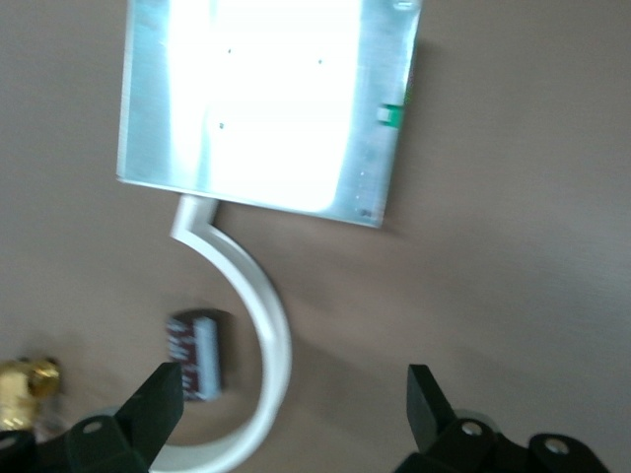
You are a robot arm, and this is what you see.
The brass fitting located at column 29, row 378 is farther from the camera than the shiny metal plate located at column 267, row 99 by 0.074 m.
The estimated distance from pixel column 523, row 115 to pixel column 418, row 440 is 0.158 m.
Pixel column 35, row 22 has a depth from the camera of 0.224 m.
